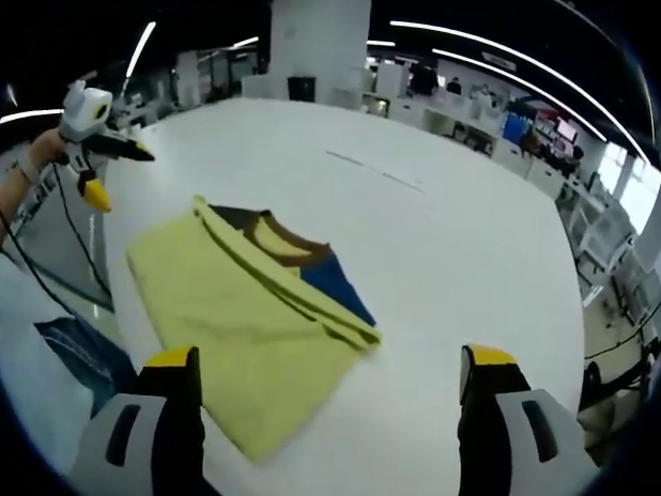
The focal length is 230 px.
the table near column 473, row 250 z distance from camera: 12.6 inches
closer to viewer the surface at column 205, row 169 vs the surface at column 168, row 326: The surface at column 168, row 326
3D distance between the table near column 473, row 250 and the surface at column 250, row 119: 40.0 inches
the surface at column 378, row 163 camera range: 20.9 inches
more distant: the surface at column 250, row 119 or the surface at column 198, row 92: The surface at column 198, row 92
